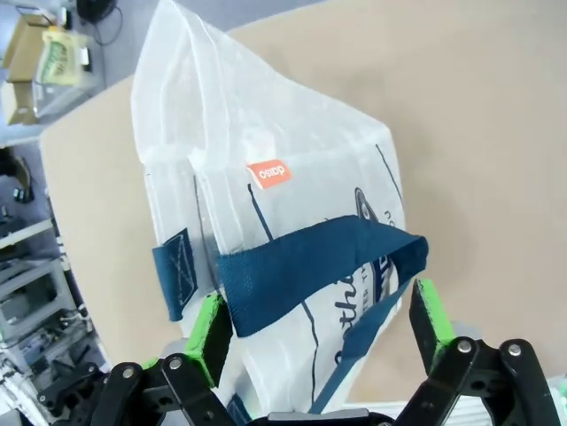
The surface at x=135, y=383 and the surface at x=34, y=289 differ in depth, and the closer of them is the surface at x=135, y=383.
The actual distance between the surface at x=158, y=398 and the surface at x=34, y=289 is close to 56 inches.
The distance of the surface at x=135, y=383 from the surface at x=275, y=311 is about 3 inches.
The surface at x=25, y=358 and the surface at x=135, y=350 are 37 inches apart.
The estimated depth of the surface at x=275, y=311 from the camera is 6 inches.
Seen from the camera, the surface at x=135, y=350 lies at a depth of 20 inches.
